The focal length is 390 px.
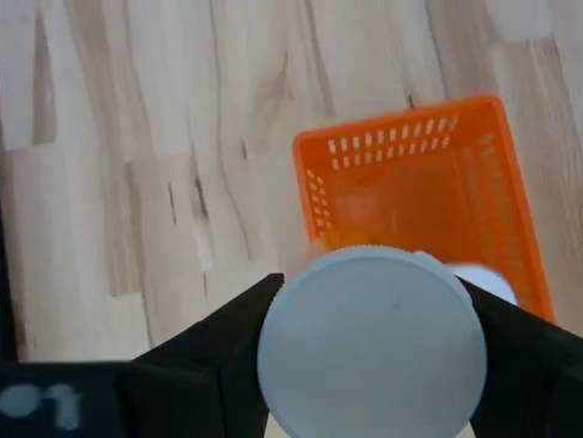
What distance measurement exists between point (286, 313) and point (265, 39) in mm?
249

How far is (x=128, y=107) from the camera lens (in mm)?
291

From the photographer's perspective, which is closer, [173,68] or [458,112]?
[458,112]

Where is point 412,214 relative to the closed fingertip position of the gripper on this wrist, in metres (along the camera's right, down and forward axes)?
(0.058, -0.023, 0.143)

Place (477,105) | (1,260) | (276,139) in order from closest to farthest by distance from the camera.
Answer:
(477,105) → (276,139) → (1,260)

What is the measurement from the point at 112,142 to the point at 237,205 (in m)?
0.102

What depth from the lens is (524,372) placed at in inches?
2.41

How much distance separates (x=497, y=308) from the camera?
7.7 cm

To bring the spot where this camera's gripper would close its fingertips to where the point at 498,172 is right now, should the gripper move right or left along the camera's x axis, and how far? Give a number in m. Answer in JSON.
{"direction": "right", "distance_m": 0.091}

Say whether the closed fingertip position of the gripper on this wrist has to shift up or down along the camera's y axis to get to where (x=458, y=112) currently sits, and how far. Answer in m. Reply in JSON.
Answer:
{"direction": "up", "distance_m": 0.077}

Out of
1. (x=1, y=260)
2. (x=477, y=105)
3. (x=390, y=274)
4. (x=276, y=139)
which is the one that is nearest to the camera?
(x=390, y=274)

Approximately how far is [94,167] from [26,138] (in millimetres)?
57

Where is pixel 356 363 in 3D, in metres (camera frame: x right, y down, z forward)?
(0.013, 0.028, 0.076)

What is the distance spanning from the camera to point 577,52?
9.55 inches

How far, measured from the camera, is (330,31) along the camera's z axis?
0.890ft

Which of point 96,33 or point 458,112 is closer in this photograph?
point 458,112

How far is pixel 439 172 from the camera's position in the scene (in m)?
0.250

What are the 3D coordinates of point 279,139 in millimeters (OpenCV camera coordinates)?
(-7, -54, 271)

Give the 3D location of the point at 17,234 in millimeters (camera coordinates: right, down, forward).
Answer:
(-194, 11, 296)

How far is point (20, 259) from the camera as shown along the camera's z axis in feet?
0.966

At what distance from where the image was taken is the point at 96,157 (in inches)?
11.48

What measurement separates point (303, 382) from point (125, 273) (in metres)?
0.235

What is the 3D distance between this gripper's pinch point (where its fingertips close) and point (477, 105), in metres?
0.142

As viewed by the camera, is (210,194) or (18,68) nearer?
(210,194)

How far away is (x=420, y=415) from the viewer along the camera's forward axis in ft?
0.249

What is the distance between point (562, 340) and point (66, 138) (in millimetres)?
322

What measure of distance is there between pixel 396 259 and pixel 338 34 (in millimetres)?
239
